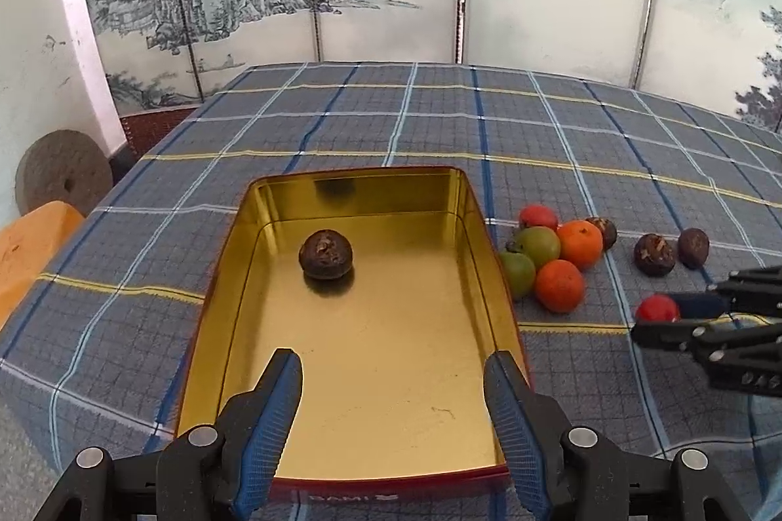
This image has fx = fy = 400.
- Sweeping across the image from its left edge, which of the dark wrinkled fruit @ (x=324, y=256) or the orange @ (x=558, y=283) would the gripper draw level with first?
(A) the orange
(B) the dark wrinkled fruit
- (B) the dark wrinkled fruit
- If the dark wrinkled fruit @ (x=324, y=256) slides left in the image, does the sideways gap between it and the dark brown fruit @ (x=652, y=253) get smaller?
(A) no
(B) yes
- (A) no
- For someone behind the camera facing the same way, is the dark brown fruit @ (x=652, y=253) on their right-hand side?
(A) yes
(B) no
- (A) yes
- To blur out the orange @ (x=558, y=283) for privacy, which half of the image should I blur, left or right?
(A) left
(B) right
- (B) right
